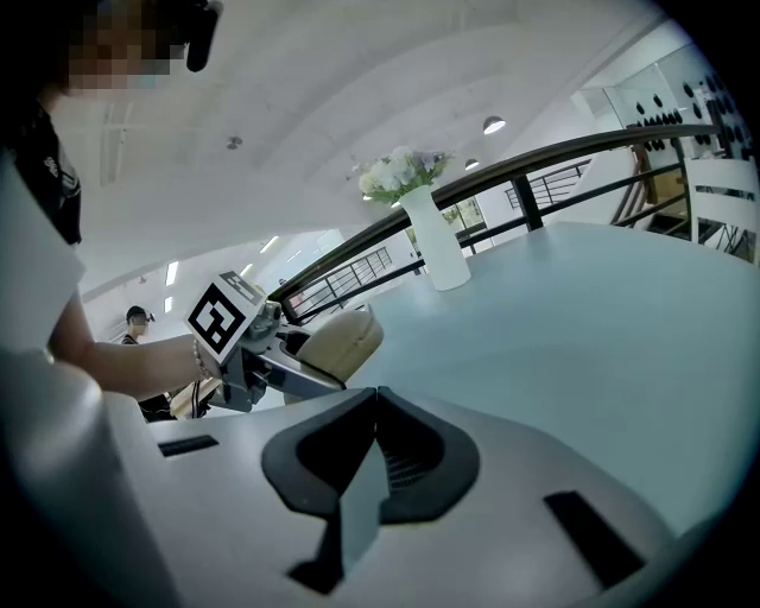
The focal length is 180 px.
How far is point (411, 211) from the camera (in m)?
0.381
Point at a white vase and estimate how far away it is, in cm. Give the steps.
Location: (436, 241)
Endpoints: (418, 245), (451, 231)
Apparent size = sqrt((451 - 418)^2 + (245 - 231)^2) = 36 px
Real size ≈ 8.1 cm
Depth = focal length * real size / apparent size = 180 * 8.1 / 36 = 40.5 cm
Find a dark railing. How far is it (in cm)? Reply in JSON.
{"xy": [513, 170], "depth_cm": 48.5}
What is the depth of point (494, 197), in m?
4.961
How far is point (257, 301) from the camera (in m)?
0.176
